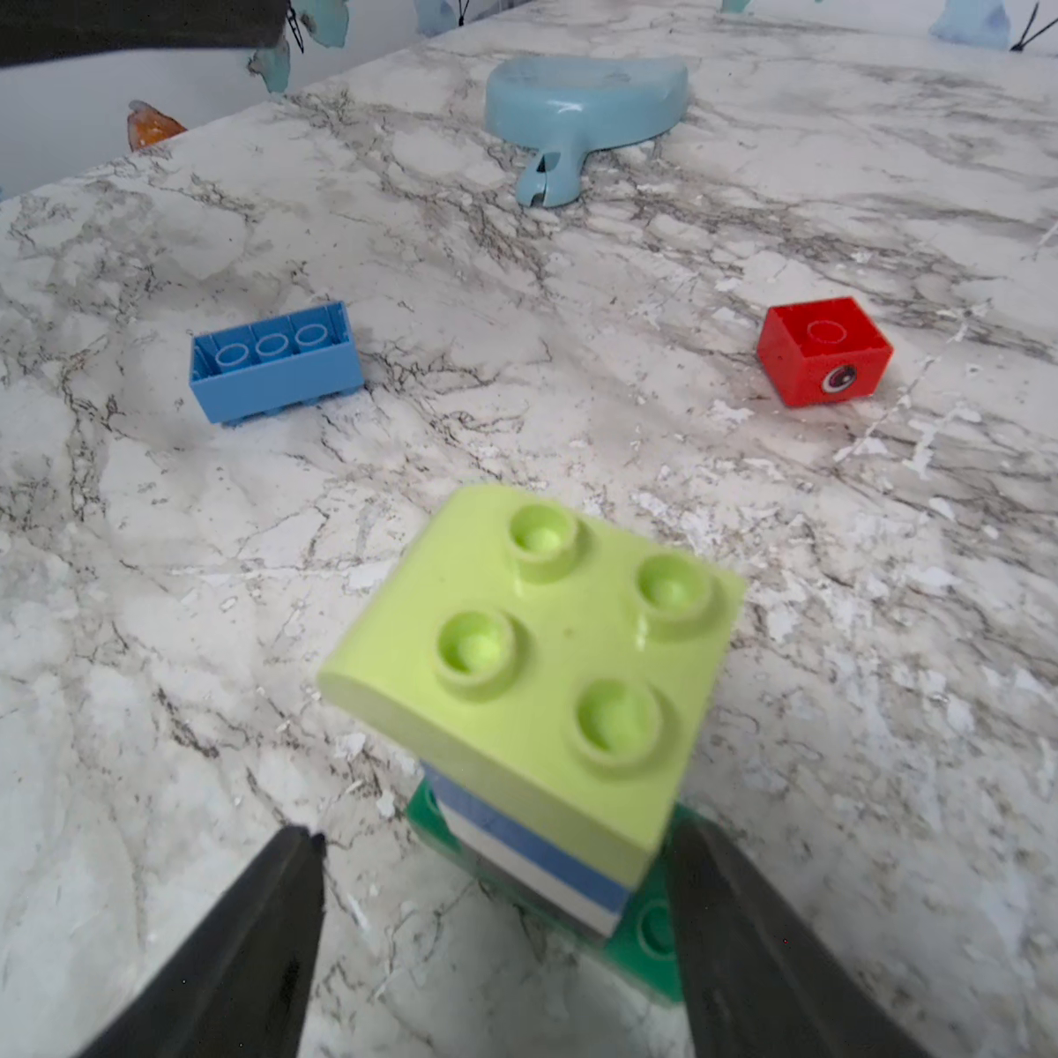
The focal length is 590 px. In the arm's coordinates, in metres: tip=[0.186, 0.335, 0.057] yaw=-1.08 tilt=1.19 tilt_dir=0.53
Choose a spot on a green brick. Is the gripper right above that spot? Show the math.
Green brick: pixel (538, 644)
Spot straight below the gripper: (484, 863)
Error right in the image ≈ 0.010 m
Error up in the image ≈ 0.010 m
Image right, in the arm's axes = (cos(yaw), sin(yaw)) = (cos(-1.08), sin(-1.08)) = (0.471, -0.882)
Image up, in the arm's axes = (-sin(yaw), cos(yaw)) = (0.882, 0.471)
Move = error right · image right + error up · image up = 0.010 · (0.471, -0.882) + 0.010 · (0.882, 0.471) = (0.014, -0.004) m
Target = tip + move = (0.186, 0.335) + (0.014, -0.004) = (0.200, 0.331) m
Distance to move = √(0.014² + (-0.004)²) = 0.015 m
Lined up (within 0.02 m)? 0.015 < 0.02, so yes
